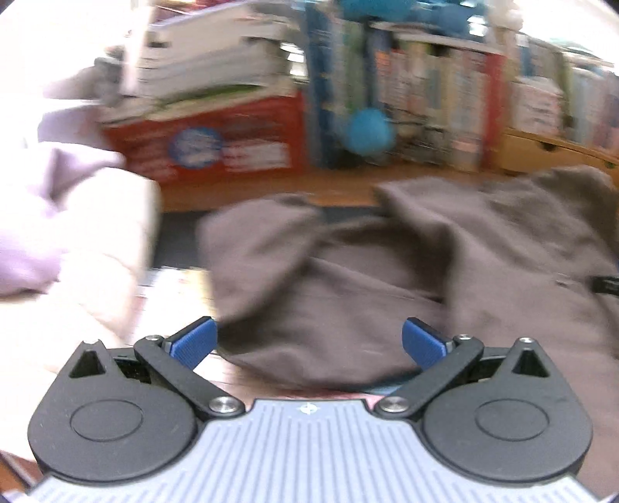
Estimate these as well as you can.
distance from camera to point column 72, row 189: 18.9 centimeters
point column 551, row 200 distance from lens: 27.8 centimeters
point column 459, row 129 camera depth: 45.8 centimeters
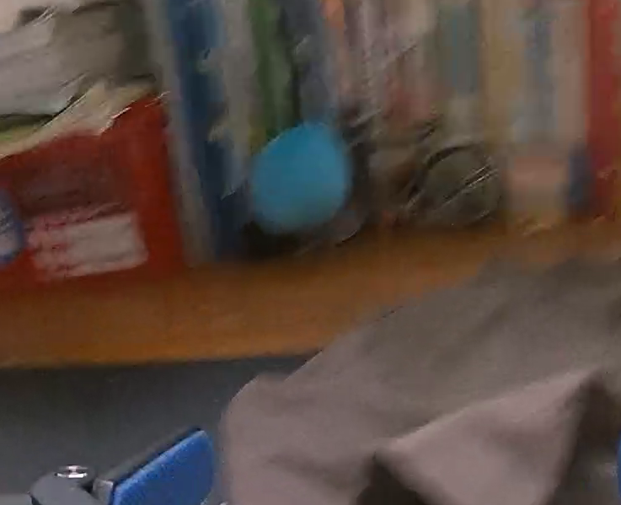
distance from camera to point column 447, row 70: 48.5 centimeters
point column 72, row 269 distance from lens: 49.2 centimeters
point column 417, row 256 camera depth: 46.7 centimeters
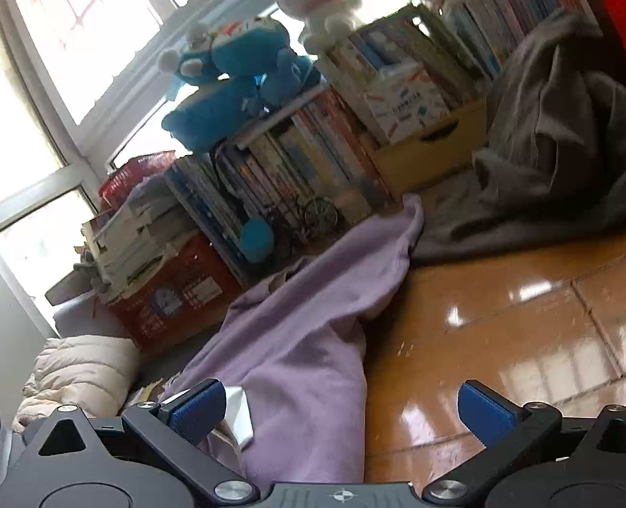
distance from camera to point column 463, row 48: 52.1 centimeters
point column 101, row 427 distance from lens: 7.4 centimeters
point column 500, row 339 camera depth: 20.7 centimeters
